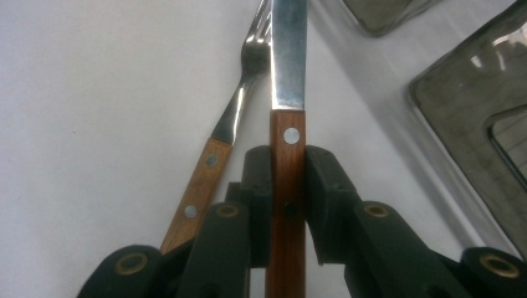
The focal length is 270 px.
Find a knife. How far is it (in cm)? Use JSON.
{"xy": [286, 270], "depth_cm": 8.3}
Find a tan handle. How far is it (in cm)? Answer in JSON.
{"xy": [200, 190], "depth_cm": 13.4}
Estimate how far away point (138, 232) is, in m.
0.142
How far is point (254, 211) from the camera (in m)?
0.069
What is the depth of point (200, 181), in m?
0.135
